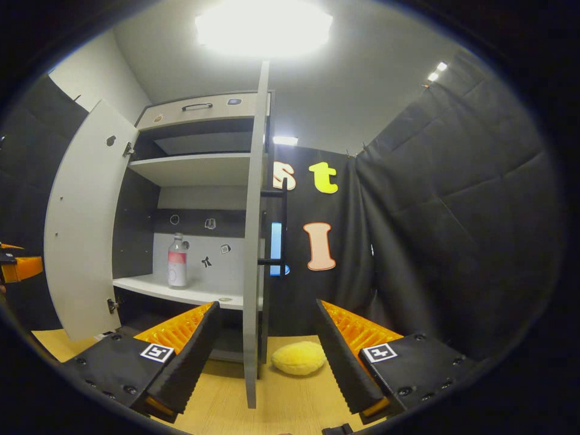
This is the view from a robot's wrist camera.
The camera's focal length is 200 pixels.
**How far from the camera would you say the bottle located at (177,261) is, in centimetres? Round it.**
About 51 cm.

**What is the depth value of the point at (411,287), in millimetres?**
About 773 mm.

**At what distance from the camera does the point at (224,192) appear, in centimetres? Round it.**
About 79 cm.

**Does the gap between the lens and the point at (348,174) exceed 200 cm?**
No.

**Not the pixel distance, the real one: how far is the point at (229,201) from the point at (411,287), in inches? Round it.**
About 39 in.

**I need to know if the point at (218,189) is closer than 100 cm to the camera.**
Yes.

